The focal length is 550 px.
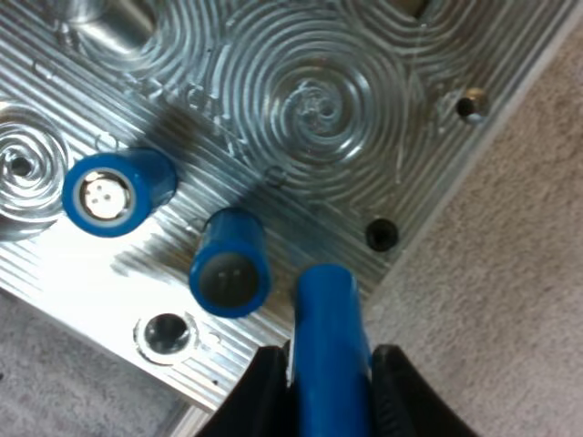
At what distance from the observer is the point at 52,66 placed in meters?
0.153

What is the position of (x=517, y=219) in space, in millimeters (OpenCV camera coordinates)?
(92, -3, 235)

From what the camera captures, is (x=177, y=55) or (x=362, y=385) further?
(x=177, y=55)

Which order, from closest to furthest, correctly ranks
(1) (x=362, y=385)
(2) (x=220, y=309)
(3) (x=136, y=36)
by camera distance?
(1) (x=362, y=385) → (2) (x=220, y=309) → (3) (x=136, y=36)

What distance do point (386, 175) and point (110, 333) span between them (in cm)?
9.7

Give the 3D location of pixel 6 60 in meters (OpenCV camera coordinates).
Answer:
(-0.079, -0.045, 0.152)

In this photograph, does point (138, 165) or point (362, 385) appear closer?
point (362, 385)

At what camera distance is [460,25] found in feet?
0.536

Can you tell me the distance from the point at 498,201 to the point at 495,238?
0.051 ft

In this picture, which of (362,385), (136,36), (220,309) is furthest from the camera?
(136,36)

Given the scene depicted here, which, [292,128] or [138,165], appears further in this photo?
[292,128]

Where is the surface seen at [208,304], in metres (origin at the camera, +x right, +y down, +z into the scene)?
(-0.020, 0.017, 0.125)

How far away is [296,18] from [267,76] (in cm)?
1.8

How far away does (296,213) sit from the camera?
0.168 m

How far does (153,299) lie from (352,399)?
3.46 inches

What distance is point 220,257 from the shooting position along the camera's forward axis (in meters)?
0.124

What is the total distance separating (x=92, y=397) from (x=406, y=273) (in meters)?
0.140

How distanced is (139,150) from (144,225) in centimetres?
2.4

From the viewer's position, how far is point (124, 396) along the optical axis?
23.1cm

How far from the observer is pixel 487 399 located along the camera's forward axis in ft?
0.818

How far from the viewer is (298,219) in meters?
0.168

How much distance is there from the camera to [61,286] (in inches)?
6.51

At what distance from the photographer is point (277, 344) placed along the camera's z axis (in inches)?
6.94
